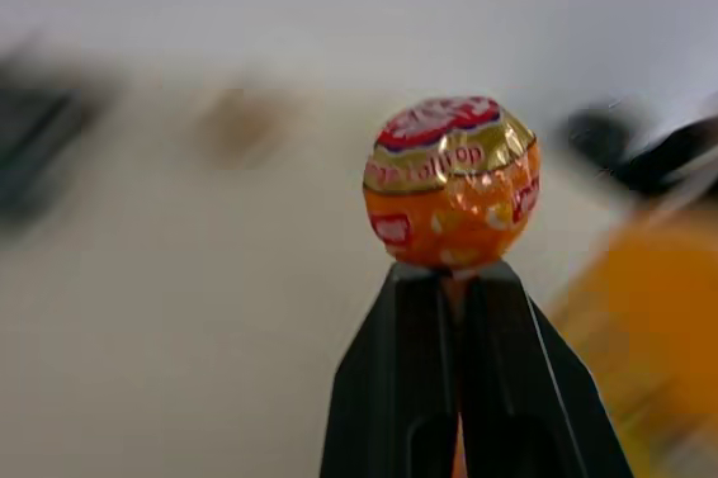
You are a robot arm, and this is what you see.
Is the orange lollipop's width under 40 millimetres?
Yes.
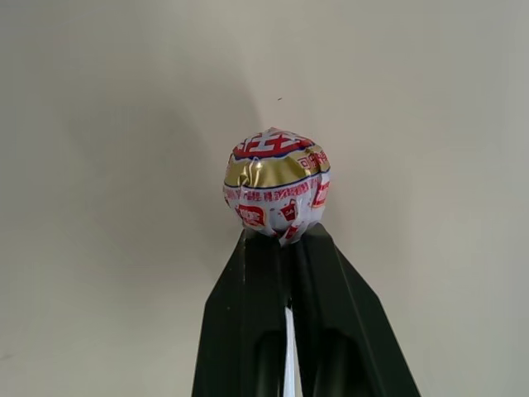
Is the white-and-red wrapped lollipop's width under 40 millimetres?
Yes.
